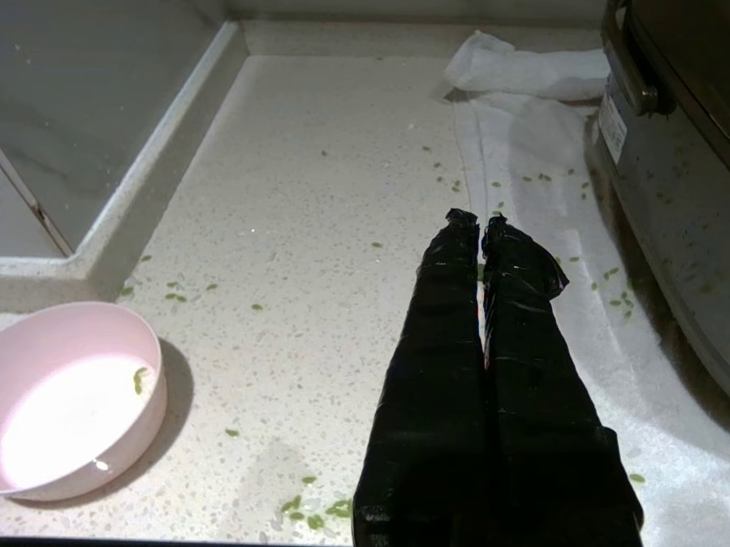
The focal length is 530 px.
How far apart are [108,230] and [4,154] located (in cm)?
7.4

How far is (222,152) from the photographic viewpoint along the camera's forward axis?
456 millimetres

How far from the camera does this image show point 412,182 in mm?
428

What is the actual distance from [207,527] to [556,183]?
348 millimetres

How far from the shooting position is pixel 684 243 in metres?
0.283

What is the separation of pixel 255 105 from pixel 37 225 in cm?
24.3

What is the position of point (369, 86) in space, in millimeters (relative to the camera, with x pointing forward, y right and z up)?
(524, 5, 184)

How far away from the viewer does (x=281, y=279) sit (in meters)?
0.366

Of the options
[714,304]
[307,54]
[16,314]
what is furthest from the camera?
[307,54]

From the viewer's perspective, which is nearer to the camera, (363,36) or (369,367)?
(369,367)

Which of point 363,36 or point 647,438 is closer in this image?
point 647,438

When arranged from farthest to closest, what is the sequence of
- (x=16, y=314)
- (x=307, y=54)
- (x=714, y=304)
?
(x=307, y=54) > (x=16, y=314) > (x=714, y=304)

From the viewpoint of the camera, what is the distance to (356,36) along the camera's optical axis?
22.83 inches

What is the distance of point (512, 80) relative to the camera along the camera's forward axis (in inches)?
20.02

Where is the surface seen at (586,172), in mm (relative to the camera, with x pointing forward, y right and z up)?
(430, 188, 86)

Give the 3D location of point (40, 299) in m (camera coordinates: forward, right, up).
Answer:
(0.349, -0.200, -0.017)

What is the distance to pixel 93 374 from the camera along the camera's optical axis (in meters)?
0.332

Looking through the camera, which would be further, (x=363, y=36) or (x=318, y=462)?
(x=363, y=36)

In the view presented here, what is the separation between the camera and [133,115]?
40.0 centimetres

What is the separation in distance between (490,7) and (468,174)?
25.2 centimetres

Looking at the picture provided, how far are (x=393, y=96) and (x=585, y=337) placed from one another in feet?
0.995

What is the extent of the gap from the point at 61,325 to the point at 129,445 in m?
0.093

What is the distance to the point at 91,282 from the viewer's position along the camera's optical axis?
328mm
